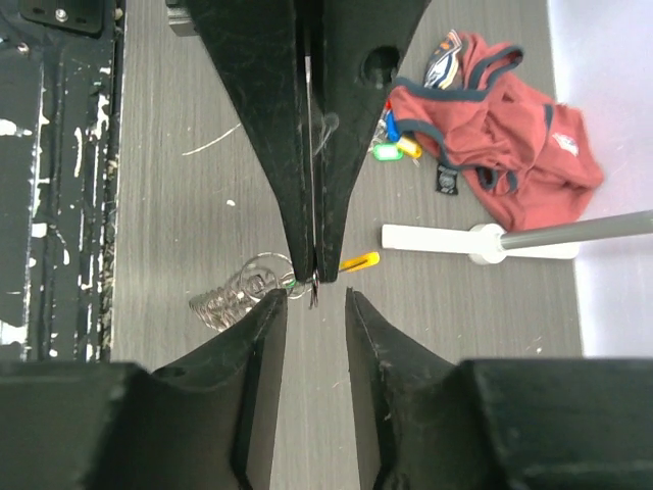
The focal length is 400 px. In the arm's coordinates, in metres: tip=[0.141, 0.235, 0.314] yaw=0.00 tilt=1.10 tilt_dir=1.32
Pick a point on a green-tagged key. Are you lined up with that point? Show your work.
Green-tagged key: at (386, 152)
Where the gripper would land if lowered vertically: (195, 311)
Offset right in the image: about 0.237 m
Offset up in the image: about 0.211 m
Image right, in the arm's axes = (cos(yaw), sin(yaw)) = (cos(0.00), sin(0.00)) = (1.000, 0.000)
Image up, in the arm's axes = (-sin(yaw), cos(yaw)) = (0.000, 1.000)
Move = offset right * image right + offset up * image up = 0.237 * (1.000, 0.000) + 0.211 * (0.000, 1.000) = (0.237, 0.211) m
Goal = tip + move = (0.141, 0.235) + (0.237, 0.211) = (0.378, 0.446) m
Distance to move = sqrt(0.237^2 + 0.211^2) = 0.317 m
Lined up (within 0.02 m)? 0.317 >= 0.02, so no
